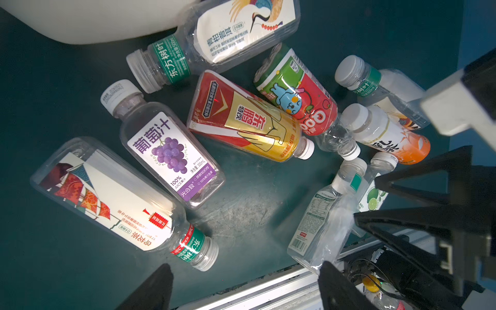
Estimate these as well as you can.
In the end effector's own frame, reaching the plastic bottles at (x=242, y=120) takes a move of 0.00 m left, 0.04 m up and 0.14 m forward.
